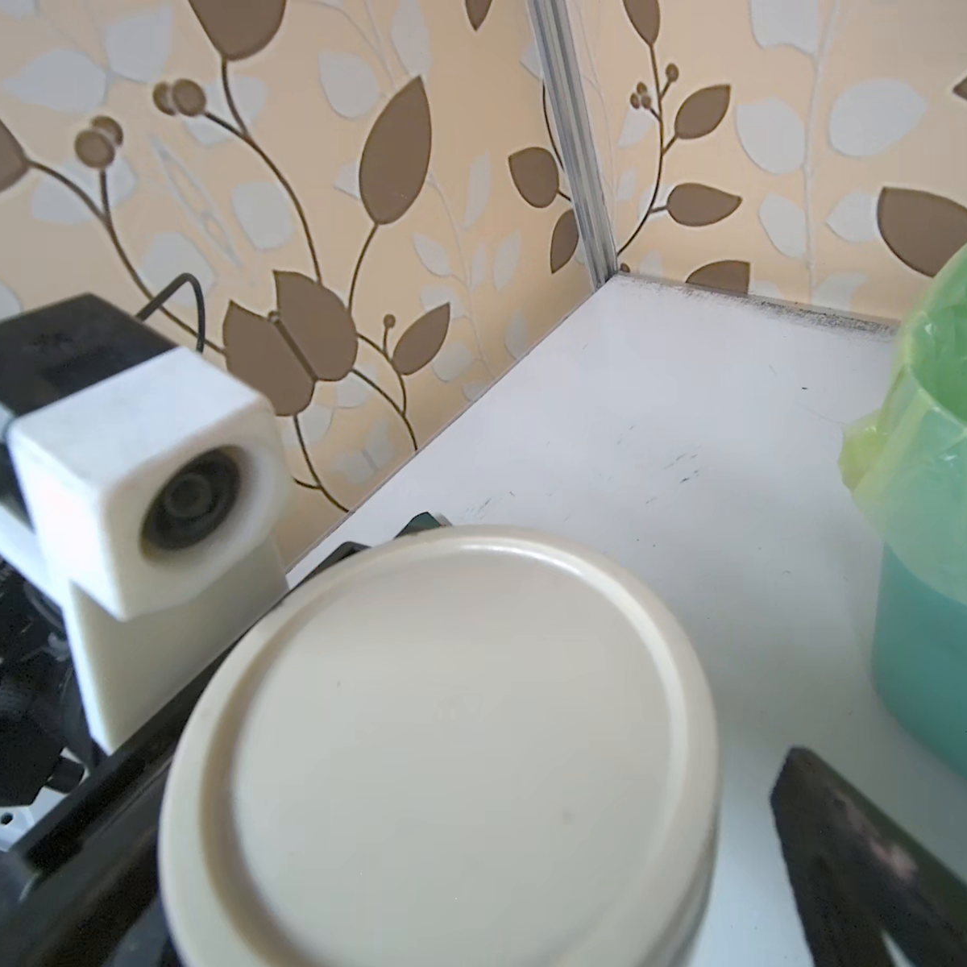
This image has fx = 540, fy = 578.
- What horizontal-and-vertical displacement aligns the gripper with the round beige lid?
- 8 mm left / 18 mm up.
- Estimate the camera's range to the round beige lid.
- 77 mm.
